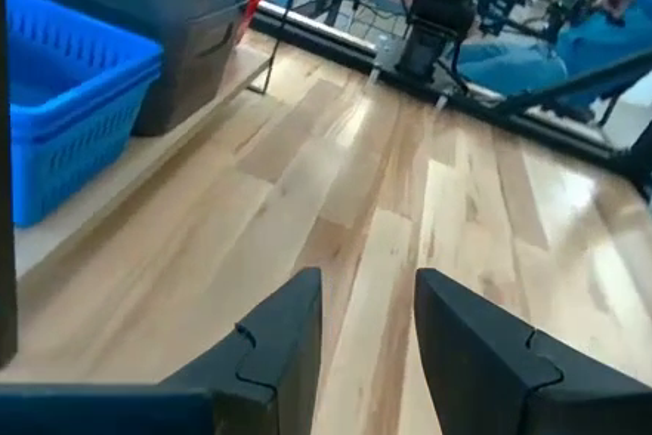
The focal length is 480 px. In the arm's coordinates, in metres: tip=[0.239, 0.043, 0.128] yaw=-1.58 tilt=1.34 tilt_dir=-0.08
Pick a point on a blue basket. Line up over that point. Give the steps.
Blue basket: pixel (85, 65)
Spot straight below the gripper: below the picture
Error right in the picture ≈ -0.144 m
Error up in the picture ≈ 0.191 m
Picture right, in the arm's axes = (cos(yaw), sin(yaw)) = (cos(-1.58), sin(-1.58)) = (-0.009, -1.000)
Picture up, in the arm's axes = (-sin(yaw), cos(yaw)) = (1.000, -0.009)
Move = error right × picture right + error up × picture up = -0.144 × (-0.009, -1.000) + 0.191 × (1.000, -0.009) = (0.192, 0.142) m
Target = tip + move = (0.239, 0.043) + (0.192, 0.142) = (0.431, 0.185) m
Length of the move = √(0.192² + 0.142²) = 0.239 m
Lined up before the move (within 0.02 m)? 0.239 ≥ 0.02, so no
